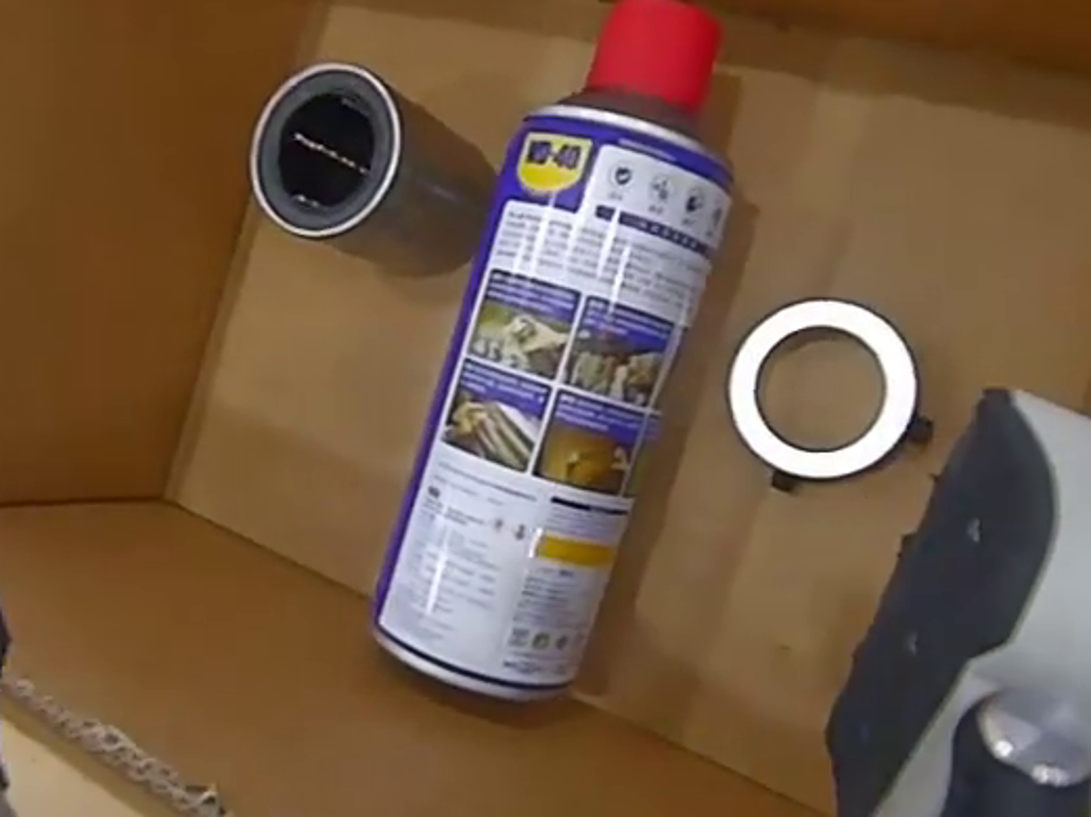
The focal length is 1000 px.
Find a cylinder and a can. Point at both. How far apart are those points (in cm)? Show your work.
Cylinder: pixel (334, 147), depth ≈ 30.2 cm
Can: pixel (558, 334), depth ≈ 26.7 cm
Offset in the image plane ≈ 8.7 cm
Depth offset = 30.2 − 26.7 = 3.5 cm
Total distance = √(offset in the image plane² + depth offset²) = √(8.7² + 3.5²) = 9.4 cm
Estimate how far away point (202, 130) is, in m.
0.35
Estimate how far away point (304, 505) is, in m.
0.37
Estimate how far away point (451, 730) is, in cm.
27.0
